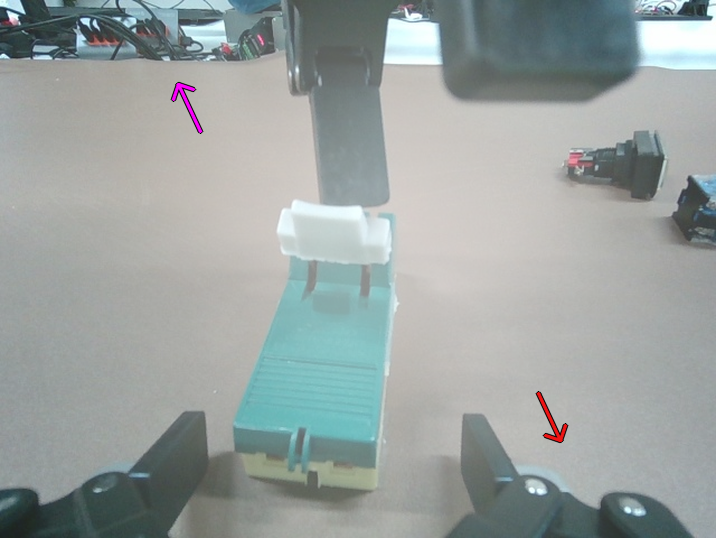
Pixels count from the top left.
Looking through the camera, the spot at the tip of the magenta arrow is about 21.5 in away.
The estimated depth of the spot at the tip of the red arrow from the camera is 6.1 in.
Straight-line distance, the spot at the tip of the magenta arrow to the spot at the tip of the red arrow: 22.8 in.
